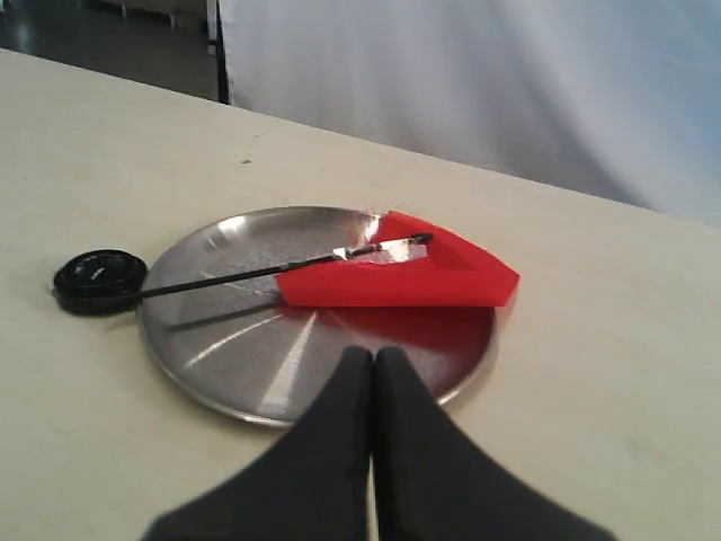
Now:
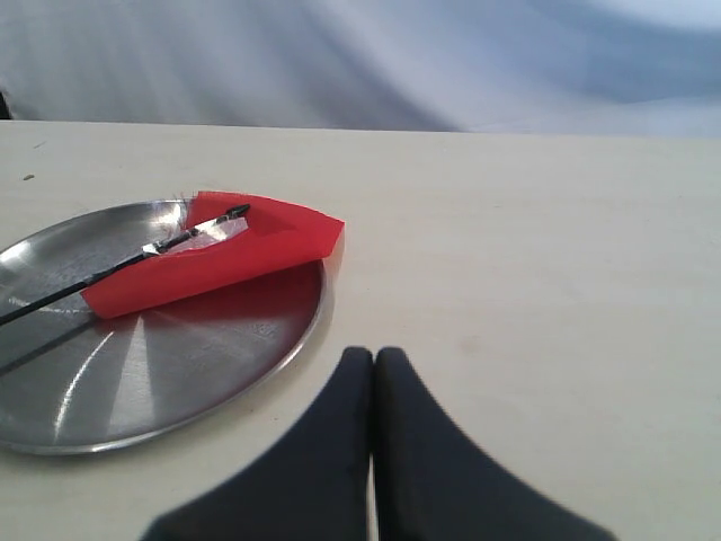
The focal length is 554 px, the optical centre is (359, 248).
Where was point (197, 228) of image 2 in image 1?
[382, 244]
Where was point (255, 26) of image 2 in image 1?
[465, 64]
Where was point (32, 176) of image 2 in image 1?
[249, 161]
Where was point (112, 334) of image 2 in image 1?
[290, 320]
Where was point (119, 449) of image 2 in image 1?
[279, 428]
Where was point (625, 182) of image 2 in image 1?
out of view
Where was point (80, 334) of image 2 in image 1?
[263, 311]
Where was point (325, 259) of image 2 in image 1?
[497, 309]
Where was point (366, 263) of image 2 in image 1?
[537, 324]
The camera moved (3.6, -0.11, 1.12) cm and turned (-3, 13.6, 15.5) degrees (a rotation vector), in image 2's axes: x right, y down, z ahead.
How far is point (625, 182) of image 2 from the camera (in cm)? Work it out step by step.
Same point in image 1: out of view, so can't triangulate
Depth by eye ~ 56.4 cm
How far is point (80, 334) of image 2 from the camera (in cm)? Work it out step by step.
Same point in image 1: (263, 311)
Lens distortion: small
Without the rotation = (263, 311) rotated by (3, -13.6, -15.5) degrees = (140, 329)
Shift in x = 140 - 80 = 60 px
Pixels from centre = 140 - 359 = -219 px
Depth = (focal length * move right - pixels from centre * move ahead) / shift = (554 * 3.6 - (-219) * 1.12) / 60 = (1994.4 - (-245.28)) / 60 = 2239.68 / 60 = 37.3 cm
